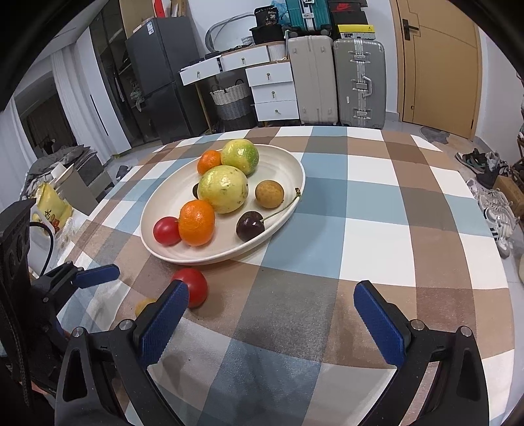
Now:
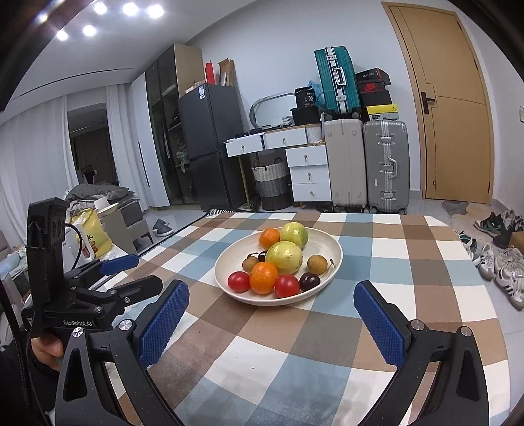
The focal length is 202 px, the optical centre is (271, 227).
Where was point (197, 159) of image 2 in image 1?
[152, 95]
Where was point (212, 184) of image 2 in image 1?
[170, 117]
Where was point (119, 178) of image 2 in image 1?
[77, 137]
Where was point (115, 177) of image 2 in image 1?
[73, 138]
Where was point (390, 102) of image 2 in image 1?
[365, 22]
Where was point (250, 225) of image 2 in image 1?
[195, 152]
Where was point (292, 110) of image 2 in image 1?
[252, 30]
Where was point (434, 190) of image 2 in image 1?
[412, 114]
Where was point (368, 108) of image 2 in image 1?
[340, 26]
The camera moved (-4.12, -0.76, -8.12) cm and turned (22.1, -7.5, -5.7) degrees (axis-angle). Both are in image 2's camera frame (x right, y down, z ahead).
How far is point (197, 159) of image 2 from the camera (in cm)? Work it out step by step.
Match in image 1: (152, 95)
Lens distortion: too large to triangulate
Depth ≈ 208.5 cm
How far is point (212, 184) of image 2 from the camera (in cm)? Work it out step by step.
Match in image 1: (170, 117)
Lens distortion: too large to triangulate
Depth ≈ 213.1 cm
